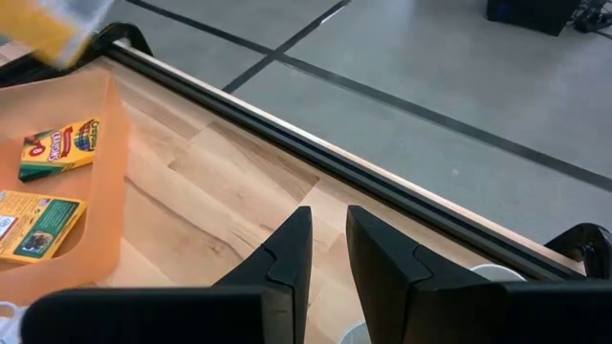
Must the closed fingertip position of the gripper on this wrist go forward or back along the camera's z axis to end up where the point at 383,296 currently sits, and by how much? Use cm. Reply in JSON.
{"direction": "back", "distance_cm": 3.6}

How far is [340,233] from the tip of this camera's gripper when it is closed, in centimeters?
21.2

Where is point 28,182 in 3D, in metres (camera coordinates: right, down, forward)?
(-0.327, 0.017, 0.366)

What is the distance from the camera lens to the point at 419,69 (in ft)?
6.048

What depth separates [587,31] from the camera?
1.968 m

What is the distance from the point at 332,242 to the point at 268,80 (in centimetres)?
163.5

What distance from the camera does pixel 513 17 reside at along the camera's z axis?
2.058 metres

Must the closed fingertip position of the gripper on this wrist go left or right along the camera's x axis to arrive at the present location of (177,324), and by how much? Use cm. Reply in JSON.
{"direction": "left", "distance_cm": 2.5}

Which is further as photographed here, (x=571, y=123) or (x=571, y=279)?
(x=571, y=123)

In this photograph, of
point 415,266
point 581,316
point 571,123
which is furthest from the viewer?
point 571,123

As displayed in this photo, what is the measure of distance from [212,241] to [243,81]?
163.8 centimetres

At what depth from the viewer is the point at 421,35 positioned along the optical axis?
6.758 feet

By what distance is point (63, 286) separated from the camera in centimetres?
28.0

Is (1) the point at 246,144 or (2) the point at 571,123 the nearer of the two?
(1) the point at 246,144

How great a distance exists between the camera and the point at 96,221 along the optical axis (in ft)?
0.898

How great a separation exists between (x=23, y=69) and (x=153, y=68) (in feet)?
0.675

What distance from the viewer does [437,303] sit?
0.165 ft

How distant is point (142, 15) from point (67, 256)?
268.5cm

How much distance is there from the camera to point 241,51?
6.639 ft

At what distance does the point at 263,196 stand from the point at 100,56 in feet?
1.338

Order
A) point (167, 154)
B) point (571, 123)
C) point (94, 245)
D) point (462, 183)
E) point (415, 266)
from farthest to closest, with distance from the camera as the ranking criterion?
point (571, 123), point (462, 183), point (167, 154), point (94, 245), point (415, 266)

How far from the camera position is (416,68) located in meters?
1.851

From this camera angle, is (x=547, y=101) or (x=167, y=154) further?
(x=547, y=101)

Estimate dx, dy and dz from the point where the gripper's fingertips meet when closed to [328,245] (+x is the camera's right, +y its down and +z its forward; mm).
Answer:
(13, 56, 198)

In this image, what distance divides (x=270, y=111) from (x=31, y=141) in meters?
1.300

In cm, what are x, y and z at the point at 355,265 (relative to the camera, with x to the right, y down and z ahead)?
(1.5, 2.9, 9.5)

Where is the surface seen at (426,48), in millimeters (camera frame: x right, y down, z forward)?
(772, -768, 1973)
